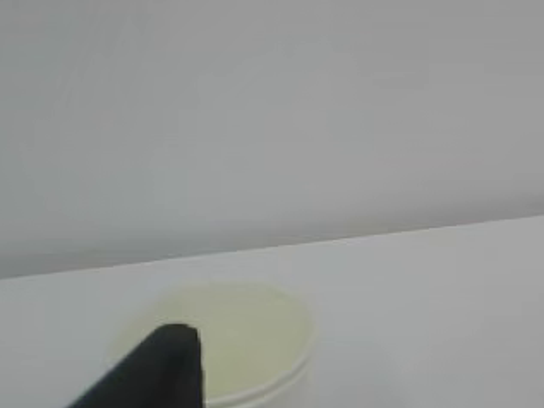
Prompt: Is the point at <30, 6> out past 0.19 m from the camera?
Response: Yep.

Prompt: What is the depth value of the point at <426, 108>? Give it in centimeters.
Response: 51.1 cm.

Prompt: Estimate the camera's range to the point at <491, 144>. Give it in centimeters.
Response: 53.3 cm.

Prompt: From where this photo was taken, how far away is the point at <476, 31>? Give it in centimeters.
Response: 48.8 cm.

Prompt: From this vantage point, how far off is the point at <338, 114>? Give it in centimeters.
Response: 50.5 cm.

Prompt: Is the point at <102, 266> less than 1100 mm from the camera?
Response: Yep.

